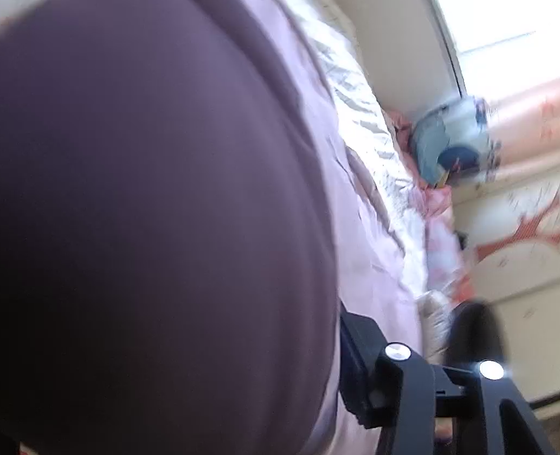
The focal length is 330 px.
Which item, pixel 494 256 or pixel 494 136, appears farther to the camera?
pixel 494 256

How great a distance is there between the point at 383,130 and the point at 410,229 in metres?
0.35

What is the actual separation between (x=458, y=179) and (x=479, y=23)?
0.78 metres

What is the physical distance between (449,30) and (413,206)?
722 millimetres

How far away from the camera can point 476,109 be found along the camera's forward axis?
46.98 inches

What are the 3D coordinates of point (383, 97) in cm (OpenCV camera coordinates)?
(46.6, -55.2, 133.9)

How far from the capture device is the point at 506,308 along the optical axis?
1.36 meters

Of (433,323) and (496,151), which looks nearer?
(433,323)

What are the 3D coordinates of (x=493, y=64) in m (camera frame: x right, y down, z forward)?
(1.016, -0.711, 1.175)

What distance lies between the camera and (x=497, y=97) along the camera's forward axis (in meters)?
1.14

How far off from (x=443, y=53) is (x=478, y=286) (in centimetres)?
112.7

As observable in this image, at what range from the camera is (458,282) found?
44.92 inches

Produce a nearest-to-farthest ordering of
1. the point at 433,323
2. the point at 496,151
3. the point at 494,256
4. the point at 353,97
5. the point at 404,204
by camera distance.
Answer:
the point at 433,323
the point at 353,97
the point at 404,204
the point at 496,151
the point at 494,256

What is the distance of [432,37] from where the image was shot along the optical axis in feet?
3.53

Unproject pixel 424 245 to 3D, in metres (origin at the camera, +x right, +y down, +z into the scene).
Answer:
(0.525, 0.072, 1.133)

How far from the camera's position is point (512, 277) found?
141.3cm

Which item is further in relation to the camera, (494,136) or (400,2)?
(494,136)

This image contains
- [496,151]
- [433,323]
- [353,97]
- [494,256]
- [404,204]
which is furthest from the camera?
[494,256]

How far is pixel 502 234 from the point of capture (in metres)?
1.55

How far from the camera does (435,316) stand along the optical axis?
2.538 ft

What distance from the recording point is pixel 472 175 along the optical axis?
150.1 cm

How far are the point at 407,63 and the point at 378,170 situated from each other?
573 mm

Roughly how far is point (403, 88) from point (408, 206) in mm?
538
